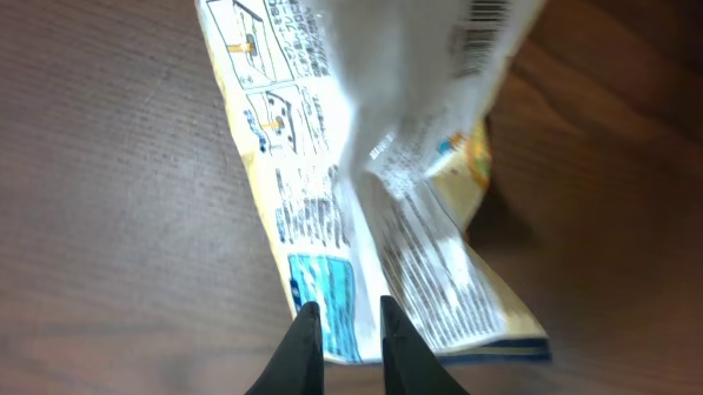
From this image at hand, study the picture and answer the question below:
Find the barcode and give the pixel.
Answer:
[492,5]

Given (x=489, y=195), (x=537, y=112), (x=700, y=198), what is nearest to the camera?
(x=537, y=112)

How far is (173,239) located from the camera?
19.1cm

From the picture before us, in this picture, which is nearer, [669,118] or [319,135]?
[319,135]

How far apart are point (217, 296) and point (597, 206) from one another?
21.9 cm

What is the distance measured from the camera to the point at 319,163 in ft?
0.561

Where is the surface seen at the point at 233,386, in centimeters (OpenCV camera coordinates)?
(-7.7, 12.4, 24.9)

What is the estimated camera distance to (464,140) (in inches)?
7.12

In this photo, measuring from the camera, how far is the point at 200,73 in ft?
0.507

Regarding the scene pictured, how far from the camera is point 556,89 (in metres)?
0.179

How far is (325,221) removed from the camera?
0.175m

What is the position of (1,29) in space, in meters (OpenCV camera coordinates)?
(-0.131, -0.063, 0.137)

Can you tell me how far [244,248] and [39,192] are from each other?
9.7 cm

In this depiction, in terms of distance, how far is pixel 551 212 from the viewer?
214mm

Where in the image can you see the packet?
(367, 158)

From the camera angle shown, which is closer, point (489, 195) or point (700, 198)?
point (489, 195)

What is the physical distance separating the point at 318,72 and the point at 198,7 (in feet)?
0.168

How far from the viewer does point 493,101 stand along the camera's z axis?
17.8 centimetres

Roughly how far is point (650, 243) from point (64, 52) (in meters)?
0.320
